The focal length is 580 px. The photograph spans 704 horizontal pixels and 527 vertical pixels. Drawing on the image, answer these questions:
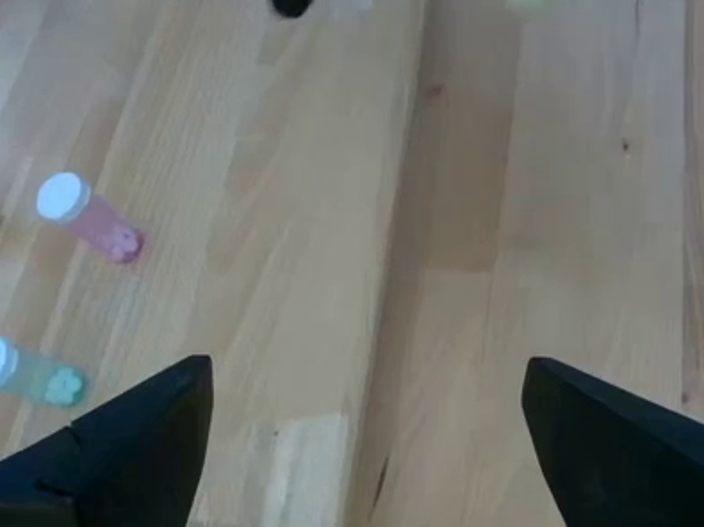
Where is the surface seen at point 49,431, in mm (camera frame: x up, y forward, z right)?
(-93, 301, -167)

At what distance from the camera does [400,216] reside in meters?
0.359

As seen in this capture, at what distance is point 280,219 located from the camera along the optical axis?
1.062 ft

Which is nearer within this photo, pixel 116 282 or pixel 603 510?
pixel 603 510

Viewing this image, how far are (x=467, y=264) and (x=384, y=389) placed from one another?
0.283 ft

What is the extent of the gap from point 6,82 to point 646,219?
20.45 inches

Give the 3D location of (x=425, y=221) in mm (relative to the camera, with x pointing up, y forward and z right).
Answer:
(25, 354, 43)

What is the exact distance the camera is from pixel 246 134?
354 mm

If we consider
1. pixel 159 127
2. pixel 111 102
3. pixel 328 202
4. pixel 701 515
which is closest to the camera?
pixel 701 515

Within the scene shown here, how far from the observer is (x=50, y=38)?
510 millimetres

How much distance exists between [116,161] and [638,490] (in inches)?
14.30

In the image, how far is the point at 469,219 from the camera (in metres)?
0.348

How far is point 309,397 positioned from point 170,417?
20.2 centimetres

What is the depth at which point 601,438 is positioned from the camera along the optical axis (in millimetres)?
83

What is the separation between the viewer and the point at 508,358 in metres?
0.310

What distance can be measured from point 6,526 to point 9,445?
372mm

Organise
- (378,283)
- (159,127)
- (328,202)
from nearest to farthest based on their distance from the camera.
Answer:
(378,283)
(328,202)
(159,127)

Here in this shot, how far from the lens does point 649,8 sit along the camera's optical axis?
38.2cm

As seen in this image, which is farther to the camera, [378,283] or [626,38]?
[626,38]

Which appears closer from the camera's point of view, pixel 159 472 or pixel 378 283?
pixel 159 472

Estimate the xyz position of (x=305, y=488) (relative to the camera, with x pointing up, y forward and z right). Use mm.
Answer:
(-104, 260, -22)

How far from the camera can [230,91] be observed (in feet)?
1.216

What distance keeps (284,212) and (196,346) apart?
0.088 meters
